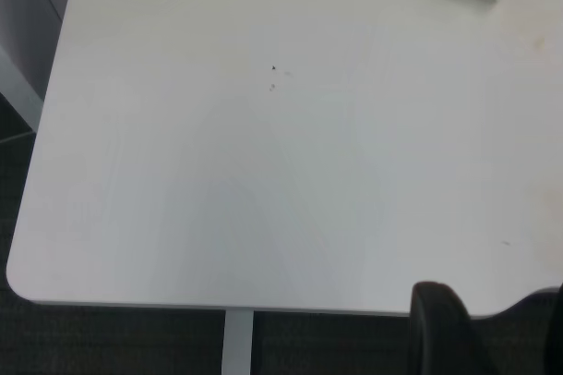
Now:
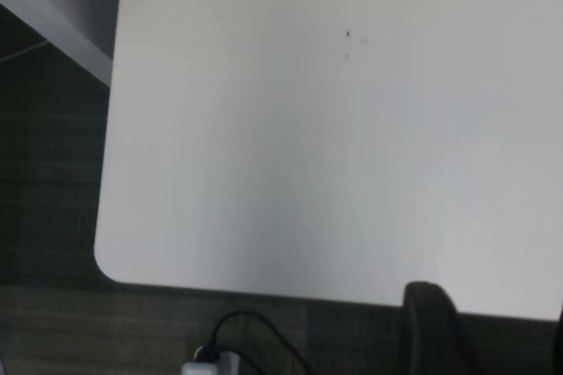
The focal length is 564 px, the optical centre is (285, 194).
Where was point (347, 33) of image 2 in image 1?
[276, 68]
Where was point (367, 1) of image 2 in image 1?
[294, 43]
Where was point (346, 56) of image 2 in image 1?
[275, 87]
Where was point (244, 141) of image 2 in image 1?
[176, 160]
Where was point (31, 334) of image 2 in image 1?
out of view
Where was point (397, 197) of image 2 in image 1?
[327, 208]
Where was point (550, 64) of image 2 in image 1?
[458, 92]
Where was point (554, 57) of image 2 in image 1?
[461, 87]
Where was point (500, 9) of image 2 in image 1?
[411, 50]
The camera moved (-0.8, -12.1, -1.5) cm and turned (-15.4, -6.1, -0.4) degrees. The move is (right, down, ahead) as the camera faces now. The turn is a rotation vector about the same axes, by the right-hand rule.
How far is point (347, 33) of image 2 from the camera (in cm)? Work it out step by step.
Same point in image 1: (276, 68)
Lens distortion: small
Corrected for the turn = (276, 68) rotated by (15.4, 6.1, 0.4) degrees = (340, -107)
Shift in y = -107 - 33 = -140 px
Pixels from centre = -107 - 194 = -301 px
Depth = (focal length * move down - pixels from centre * move ahead) / shift = (564 * (-12.1) - (-301) * (-1.5)) / (-140) = (-6824.4 - 451.5) / (-140) = -7275.9 / (-140) = 52.0 cm
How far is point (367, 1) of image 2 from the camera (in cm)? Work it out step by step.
Same point in image 1: (294, 43)
Lens distortion: small
Corrected for the turn = (294, 43) rotated by (15.4, 6.1, 0.4) degrees = (361, -139)
Shift in y = -139 - 1 = -140 px
Pixels from centre = -139 - 194 = -333 px
Depth = (focal length * move down - pixels from centre * move ahead) / shift = (564 * (-12.1) - (-333) * (-1.5)) / (-140) = (-6824.4 - 499.5) / (-140) = -7323.9 / (-140) = 52.3 cm
